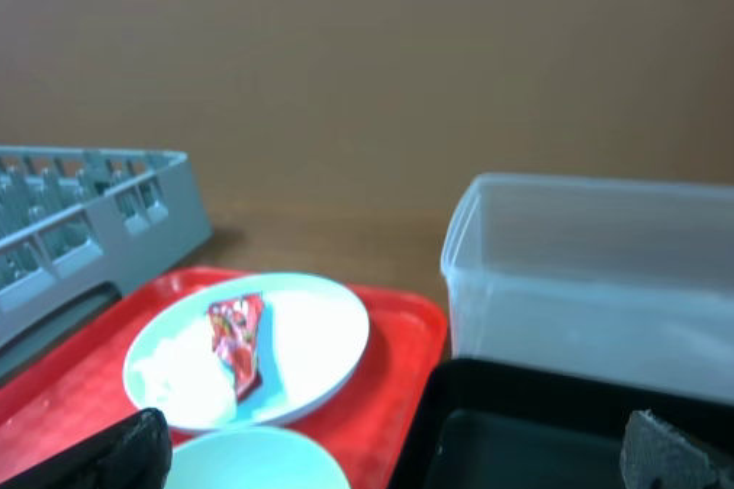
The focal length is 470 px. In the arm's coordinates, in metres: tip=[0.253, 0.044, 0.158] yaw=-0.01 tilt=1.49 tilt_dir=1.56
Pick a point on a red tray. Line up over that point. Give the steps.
Red tray: at (63, 399)
Spot straight below the gripper: below the image
Offset right in the image ≈ -0.254 m
Offset up in the image ≈ 0.182 m
Image right, in the arm's axes = (cos(yaw), sin(yaw)) = (cos(-0.01), sin(-0.01)) = (1.000, -0.010)
Image up, in the arm's axes = (-sin(yaw), cos(yaw)) = (0.010, 1.000)
Move = offset right * image right + offset up * image up = -0.254 * (1.000, -0.010) + 0.182 * (0.010, 1.000) = (-0.252, 0.185) m
Target = tip + move = (0.253, 0.044) + (-0.252, 0.185) = (0.001, 0.229) m
Length of the move = sqrt((-0.252)^2 + 0.185^2) = 0.313 m
Lined up before moving (within 0.02 m)? 0.313 >= 0.02, so no
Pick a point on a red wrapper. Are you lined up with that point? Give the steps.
Red wrapper: at (234, 314)
Spot straight below the gripper: below the image
Offset right in the image ≈ -0.149 m
Offset up in the image ≈ 0.268 m
Image right, in the arm's axes = (cos(yaw), sin(yaw)) = (cos(-0.01), sin(-0.01)) = (1.000, -0.010)
Image up, in the arm's axes = (-sin(yaw), cos(yaw)) = (0.010, 1.000)
Move = offset right * image right + offset up * image up = -0.149 * (1.000, -0.010) + 0.268 * (0.010, 1.000) = (-0.146, 0.269) m
Target = tip + move = (0.253, 0.044) + (-0.146, 0.269) = (0.107, 0.313) m
Length of the move = sqrt((-0.146)^2 + 0.269^2) = 0.306 m
Lined up (within 0.02 m)? 0.306 >= 0.02, so no
